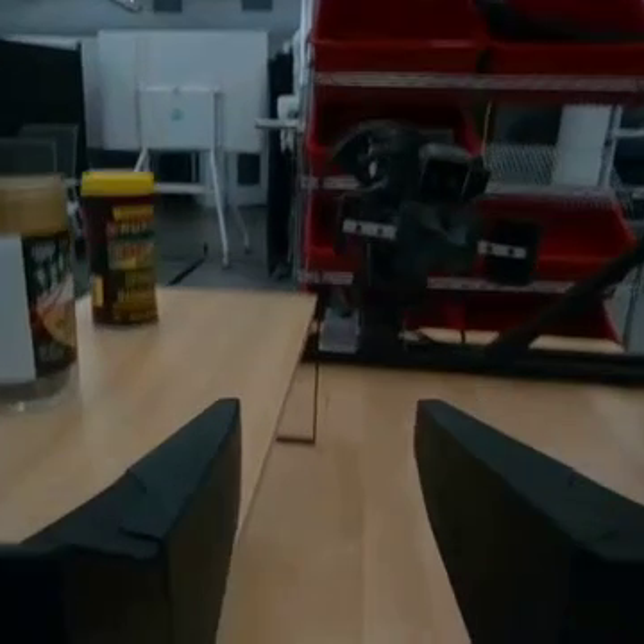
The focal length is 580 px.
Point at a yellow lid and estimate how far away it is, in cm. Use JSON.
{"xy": [102, 181], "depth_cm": 38.5}
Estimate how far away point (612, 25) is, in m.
1.791
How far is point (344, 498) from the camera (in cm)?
47.6
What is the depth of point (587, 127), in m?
2.157
